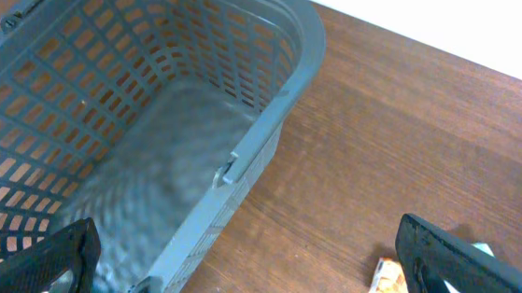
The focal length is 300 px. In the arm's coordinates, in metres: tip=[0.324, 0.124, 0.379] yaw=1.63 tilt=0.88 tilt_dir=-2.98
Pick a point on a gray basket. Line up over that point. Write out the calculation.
Gray basket: at (123, 98)
Going straight down, the gripper lands at: (278, 254)
Error right in the picture ≈ -0.233 m
Error up in the picture ≈ 0.223 m
Picture right, in the arm's axes = (cos(yaw), sin(yaw)) = (cos(1.63), sin(1.63)) = (-0.059, 0.998)
Picture up, in the arm's axes = (-sin(yaw), cos(yaw)) = (-0.998, -0.059)
Move = error right × picture right + error up × picture up = -0.233 × (-0.059, 0.998) + 0.223 × (-0.998, -0.059) = (-0.209, -0.246) m
Target = tip + move = (0.324, 0.124) + (-0.209, -0.246) = (0.115, -0.122) m
Distance to move = √((-0.209)² + (-0.246)²) = 0.323 m
Lined up before moving (within 0.02 m)? 0.323 ≥ 0.02, so no
